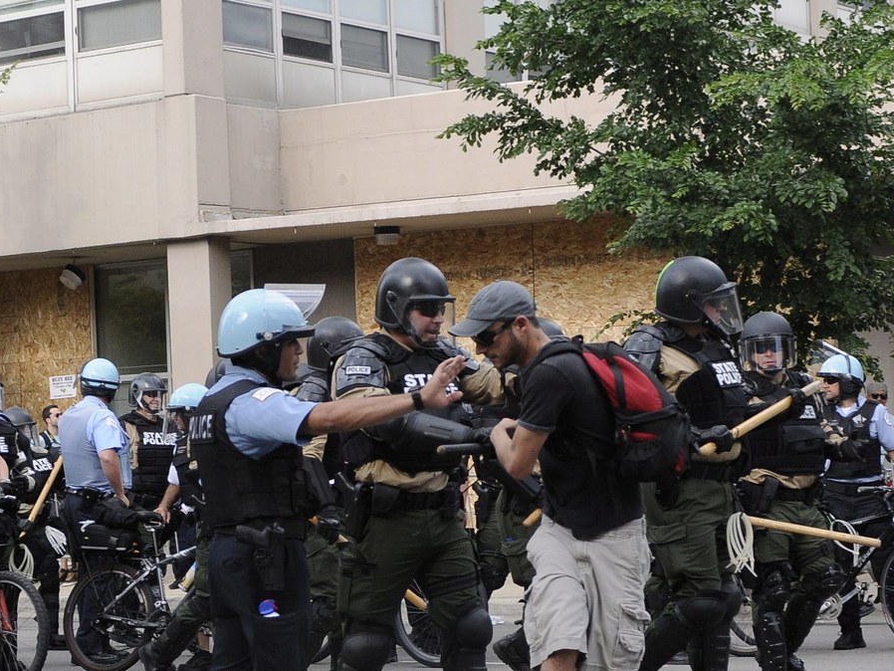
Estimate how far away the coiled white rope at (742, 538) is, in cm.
816.4
